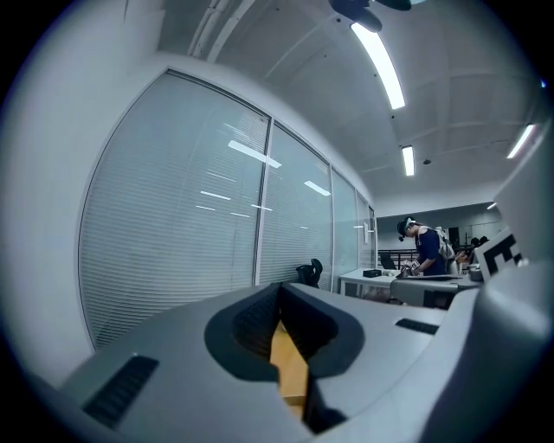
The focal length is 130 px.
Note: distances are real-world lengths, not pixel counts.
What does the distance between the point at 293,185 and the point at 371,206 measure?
3560 millimetres

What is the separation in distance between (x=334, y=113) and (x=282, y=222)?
7.504 feet

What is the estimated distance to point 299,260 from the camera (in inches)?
46.89

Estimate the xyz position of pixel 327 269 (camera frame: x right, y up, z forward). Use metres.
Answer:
(0.613, -0.586, 1.506)

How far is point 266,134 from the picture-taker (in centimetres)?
107.1

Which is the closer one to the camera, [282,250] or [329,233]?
[282,250]

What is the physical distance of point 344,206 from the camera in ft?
6.578

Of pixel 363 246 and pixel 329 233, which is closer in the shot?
pixel 329 233

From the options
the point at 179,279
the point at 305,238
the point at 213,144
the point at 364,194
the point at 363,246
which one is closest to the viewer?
the point at 179,279

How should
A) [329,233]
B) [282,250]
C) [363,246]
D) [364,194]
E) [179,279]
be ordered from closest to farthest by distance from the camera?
[179,279] → [282,250] → [329,233] → [363,246] → [364,194]

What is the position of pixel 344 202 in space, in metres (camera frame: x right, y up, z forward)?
(1.129, 0.342, 2.051)

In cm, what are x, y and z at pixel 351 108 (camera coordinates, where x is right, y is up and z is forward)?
(126.7, 197.8, 166.3)

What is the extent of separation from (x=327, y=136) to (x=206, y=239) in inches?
94.82

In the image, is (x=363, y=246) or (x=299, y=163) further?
(x=363, y=246)

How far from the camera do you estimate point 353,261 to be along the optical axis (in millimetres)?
2121

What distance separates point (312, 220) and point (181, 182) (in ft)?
3.915

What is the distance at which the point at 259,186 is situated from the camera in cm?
98.1

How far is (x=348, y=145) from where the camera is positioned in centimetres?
249.9

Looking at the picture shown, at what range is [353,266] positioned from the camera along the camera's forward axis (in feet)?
6.928

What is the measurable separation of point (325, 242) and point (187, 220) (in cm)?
139.9

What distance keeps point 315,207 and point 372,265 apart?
10.518 feet

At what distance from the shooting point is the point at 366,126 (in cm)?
195.1

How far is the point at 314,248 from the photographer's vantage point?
1360 millimetres
